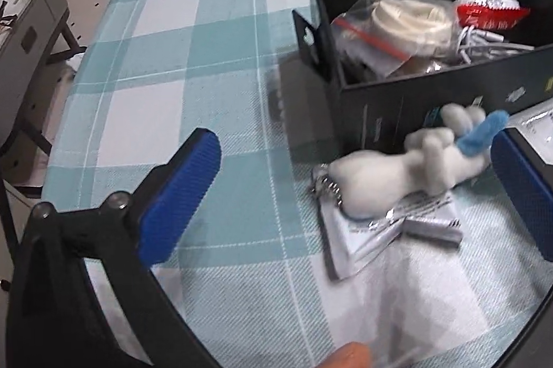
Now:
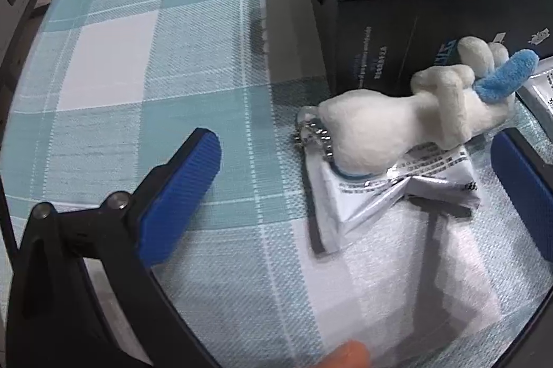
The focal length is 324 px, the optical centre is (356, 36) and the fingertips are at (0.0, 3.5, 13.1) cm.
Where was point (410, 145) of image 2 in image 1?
[404, 193]
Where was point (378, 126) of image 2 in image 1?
[377, 179]
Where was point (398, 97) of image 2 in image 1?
[394, 155]
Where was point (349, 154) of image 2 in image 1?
[355, 202]
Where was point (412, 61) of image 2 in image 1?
[404, 125]
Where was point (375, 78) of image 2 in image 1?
[374, 141]
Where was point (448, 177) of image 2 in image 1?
[437, 217]
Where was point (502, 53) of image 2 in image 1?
[479, 115]
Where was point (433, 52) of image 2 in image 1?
[421, 117]
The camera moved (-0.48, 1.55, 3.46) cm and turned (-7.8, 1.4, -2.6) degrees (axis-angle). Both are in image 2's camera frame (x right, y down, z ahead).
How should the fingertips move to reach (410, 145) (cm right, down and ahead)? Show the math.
Same point in image 1: (404, 193)
Lens distortion: too large to triangulate
Depth ≈ 12.8 cm
Right of the camera ≈ 2.2 cm
Down from the camera ≈ 4.5 cm
Offset = (right, down, depth) - fingertips = (2.2, 4.5, 12.8) - (0.0, 3.5, 13.1) = (2.2, 1.0, -0.3) cm
Between the fingers? maybe
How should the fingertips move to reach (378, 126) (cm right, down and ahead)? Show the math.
Same point in image 1: (377, 179)
Lens distortion: small
Corrected for the turn = (377, 179) rotated by (7.8, -1.4, 2.6) degrees = (363, 129)
Parallax in x = 363 - 378 = -15 px
Pixels from centre = 363 - 356 = 7 px
Depth = (focal length · move right - pixels from centre · move ahead) / parallax = (324 · (-0.48) - 7 · 3.46) / (-15) = (-155.52 - 24.22) / (-15) = -179.74 / (-15) = 12.0 cm
Right of the camera = (x - centre x) · depth / focal length = (378 - 356) · 12.0 / 324 = 0.8 cm
Down from the camera = (y - centre y) · depth / focal length = (126 - 36) · 12.0 / 324 = 3.3 cm
Offset = (right, down, depth) - fingertips = (0.8, 3.3, 12.0) - (0.0, 3.5, 13.1) = (0.8, -0.2, -1.1) cm
Between the fingers? yes
